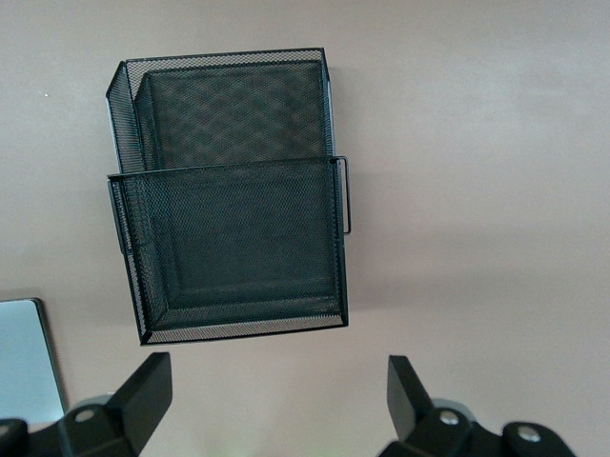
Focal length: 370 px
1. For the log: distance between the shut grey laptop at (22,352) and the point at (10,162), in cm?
approx. 29.7cm
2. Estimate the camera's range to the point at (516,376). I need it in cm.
approx. 64.0cm
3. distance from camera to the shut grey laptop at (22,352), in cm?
approx. 57.7cm
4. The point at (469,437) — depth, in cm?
approx. 9.8cm
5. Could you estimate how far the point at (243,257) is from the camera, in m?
approx. 0.562m
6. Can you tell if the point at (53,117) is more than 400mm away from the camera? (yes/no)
yes
